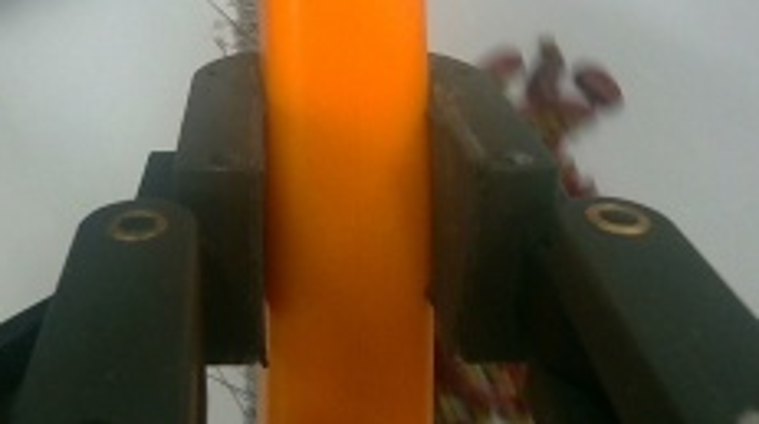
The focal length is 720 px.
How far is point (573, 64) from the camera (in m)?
0.209
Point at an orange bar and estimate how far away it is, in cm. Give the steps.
Pixel: (346, 379)
Edge pixels: (267, 121), (425, 121)
Apparent span = 425 − 267 = 158 px
Real span ≈ 1.8 cm
Distance from the camera = focal length × real span ÷ apparent span = 720 × 1.8 ÷ 158 = 8.2 cm
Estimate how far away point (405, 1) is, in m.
0.080
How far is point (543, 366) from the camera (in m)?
0.075
